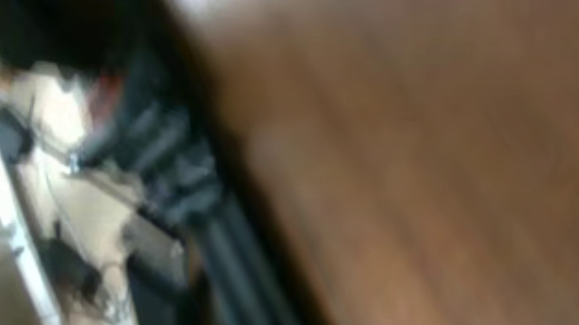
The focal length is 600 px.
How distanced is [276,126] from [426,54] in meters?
0.09

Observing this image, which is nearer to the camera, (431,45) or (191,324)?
(191,324)

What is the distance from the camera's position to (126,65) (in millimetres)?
365

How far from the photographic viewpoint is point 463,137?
11.82 inches

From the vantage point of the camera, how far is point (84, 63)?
0.36 metres

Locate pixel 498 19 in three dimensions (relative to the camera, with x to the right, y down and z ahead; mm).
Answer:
(92, -64, 295)

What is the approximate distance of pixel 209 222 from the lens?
0.35 metres

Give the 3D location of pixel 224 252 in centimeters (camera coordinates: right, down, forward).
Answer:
(-3.8, 5.1, 34.1)

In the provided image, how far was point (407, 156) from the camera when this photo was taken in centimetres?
31.2

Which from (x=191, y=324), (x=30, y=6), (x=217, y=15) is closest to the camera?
(x=191, y=324)

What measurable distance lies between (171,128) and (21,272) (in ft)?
5.74

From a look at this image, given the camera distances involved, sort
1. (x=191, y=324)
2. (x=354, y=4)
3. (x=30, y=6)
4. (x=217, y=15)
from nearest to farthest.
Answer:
(x=191, y=324)
(x=30, y=6)
(x=354, y=4)
(x=217, y=15)

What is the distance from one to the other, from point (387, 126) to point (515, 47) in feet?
0.22

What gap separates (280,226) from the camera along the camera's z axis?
34.6 centimetres

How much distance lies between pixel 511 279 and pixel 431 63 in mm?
107

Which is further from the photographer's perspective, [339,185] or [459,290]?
[339,185]

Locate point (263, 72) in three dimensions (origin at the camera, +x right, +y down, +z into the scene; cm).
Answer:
(-1.6, -5.2, 35.4)

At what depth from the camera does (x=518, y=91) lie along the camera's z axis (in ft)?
0.95

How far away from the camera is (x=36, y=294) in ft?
5.91

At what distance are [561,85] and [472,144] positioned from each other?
0.04 meters

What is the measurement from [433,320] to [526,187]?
2.98 inches

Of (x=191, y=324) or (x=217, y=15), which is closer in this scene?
(x=191, y=324)

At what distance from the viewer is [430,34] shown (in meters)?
0.31
